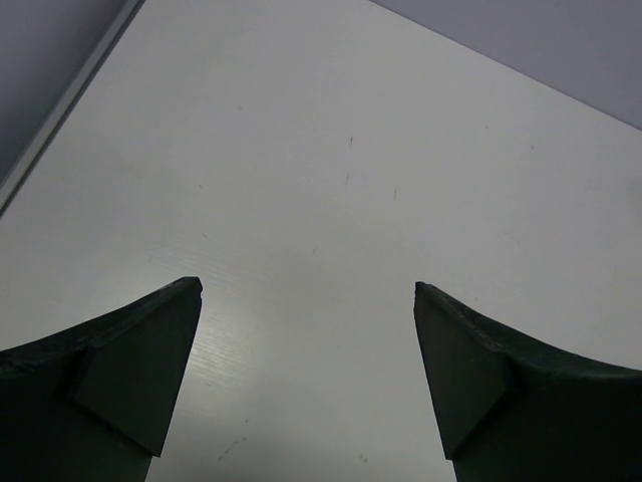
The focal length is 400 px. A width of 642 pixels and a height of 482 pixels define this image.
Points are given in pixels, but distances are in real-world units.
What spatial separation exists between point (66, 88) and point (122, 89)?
6.1cm

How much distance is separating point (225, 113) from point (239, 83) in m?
0.049

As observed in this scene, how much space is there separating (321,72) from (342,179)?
6.17 inches

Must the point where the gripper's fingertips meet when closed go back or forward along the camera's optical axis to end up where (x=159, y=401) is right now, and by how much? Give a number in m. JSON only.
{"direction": "back", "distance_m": 0.036}

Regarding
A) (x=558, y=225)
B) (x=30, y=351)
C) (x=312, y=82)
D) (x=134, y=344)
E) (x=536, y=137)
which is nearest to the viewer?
(x=30, y=351)

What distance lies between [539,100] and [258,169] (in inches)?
18.94

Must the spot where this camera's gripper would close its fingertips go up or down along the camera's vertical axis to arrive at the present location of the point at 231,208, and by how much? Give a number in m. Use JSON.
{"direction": "up", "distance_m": 0.055}

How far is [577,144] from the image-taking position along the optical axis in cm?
61.7

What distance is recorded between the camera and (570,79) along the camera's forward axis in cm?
63.7

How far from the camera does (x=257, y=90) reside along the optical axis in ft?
1.570

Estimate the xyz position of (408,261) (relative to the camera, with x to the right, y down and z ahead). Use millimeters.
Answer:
(102, 19, 459)

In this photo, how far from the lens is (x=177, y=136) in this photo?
429 mm

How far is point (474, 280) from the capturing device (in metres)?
0.476

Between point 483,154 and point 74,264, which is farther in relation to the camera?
point 483,154

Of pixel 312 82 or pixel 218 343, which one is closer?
pixel 218 343

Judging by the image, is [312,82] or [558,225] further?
[558,225]

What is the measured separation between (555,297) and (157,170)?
502 millimetres

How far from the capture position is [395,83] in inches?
21.57

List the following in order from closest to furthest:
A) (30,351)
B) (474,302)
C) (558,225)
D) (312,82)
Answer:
(30,351) < (474,302) < (312,82) < (558,225)

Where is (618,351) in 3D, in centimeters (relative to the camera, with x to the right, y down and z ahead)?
(38.3, 13.8, 50.2)

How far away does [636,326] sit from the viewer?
0.525 m

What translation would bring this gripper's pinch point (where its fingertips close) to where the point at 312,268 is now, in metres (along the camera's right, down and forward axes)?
(-0.003, 0.009, 0.273)

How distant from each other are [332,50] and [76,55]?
1.021 ft

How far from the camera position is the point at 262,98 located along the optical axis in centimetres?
47.7

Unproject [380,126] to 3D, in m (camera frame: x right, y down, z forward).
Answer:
(0.078, -0.155, 0.515)

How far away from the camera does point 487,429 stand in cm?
8.4

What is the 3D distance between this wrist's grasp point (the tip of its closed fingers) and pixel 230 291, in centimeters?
25.6
